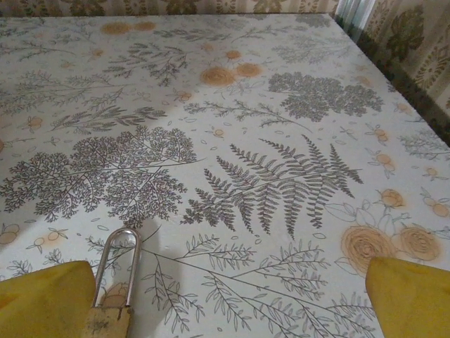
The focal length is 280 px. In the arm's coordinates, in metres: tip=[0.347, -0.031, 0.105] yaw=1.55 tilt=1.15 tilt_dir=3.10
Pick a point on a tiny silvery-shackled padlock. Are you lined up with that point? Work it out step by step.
Tiny silvery-shackled padlock: at (105, 322)
Where the gripper would land if lowered vertically: (222, 329)
Offset right in the picture ≈ -0.064 m
Offset up in the picture ≈ 0.001 m
Picture right, in the arm's axes = (cos(yaw), sin(yaw)) = (cos(1.55), sin(1.55)) = (0.021, 1.000)
Picture up, in the arm's axes = (-sin(yaw), cos(yaw)) = (-1.000, 0.021)
Move = offset right * picture right + offset up * picture up = -0.064 * (0.021, 1.000) + 0.001 * (-1.000, 0.021) = (-0.002, -0.064) m
Goal = tip + move = (0.347, -0.031) + (-0.002, -0.064) = (0.345, -0.095) m
Distance to move = sqrt((-0.002)^2 + (-0.064)^2) = 0.064 m
Lined up (within 0.02 m)? 0.064 >= 0.02, so no
